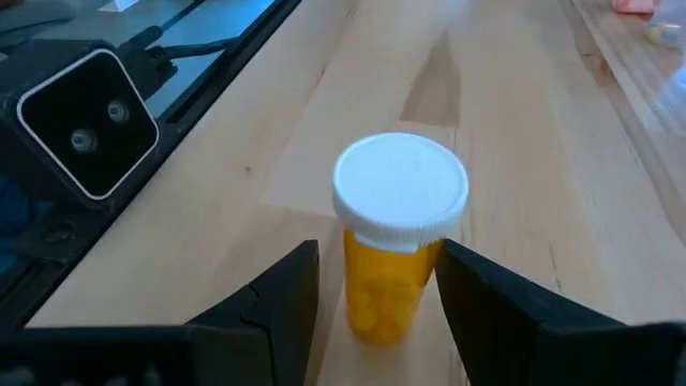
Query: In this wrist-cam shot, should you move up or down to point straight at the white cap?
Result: Go up.
